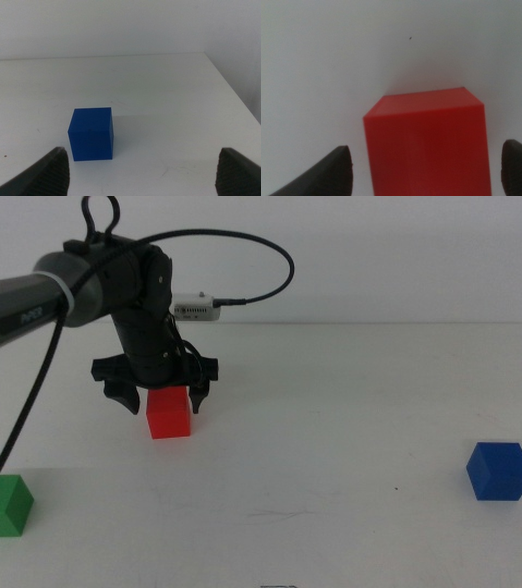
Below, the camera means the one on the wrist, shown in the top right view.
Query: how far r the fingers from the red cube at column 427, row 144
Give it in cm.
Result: Approximately 1.5 cm
